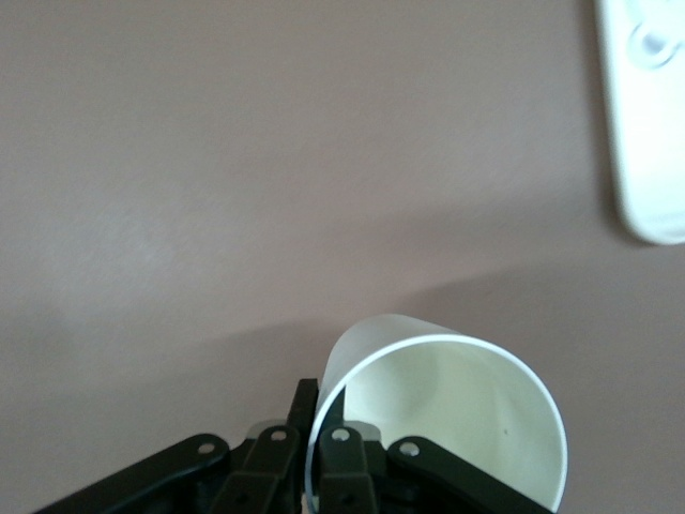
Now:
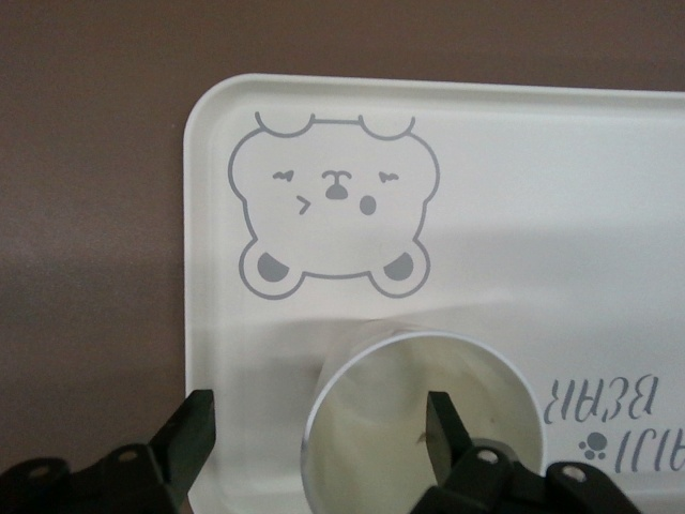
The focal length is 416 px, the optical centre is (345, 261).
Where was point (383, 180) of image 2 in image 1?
out of view
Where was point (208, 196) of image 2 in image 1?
out of view
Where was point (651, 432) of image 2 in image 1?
out of view
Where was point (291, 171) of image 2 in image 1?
out of view
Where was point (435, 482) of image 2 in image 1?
on the gripper
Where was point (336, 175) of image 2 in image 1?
out of view
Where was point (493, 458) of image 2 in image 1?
on the gripper
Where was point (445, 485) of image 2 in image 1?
on the gripper
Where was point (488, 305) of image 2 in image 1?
out of view
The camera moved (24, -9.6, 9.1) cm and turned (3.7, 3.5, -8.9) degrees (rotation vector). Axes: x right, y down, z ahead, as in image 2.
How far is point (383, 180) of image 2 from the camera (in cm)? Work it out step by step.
In image 1: out of view, so can't triangulate
Depth ≈ 20.6 cm
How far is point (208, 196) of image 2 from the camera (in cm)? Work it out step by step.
In image 1: out of view, so can't triangulate
Depth ≈ 19.7 cm
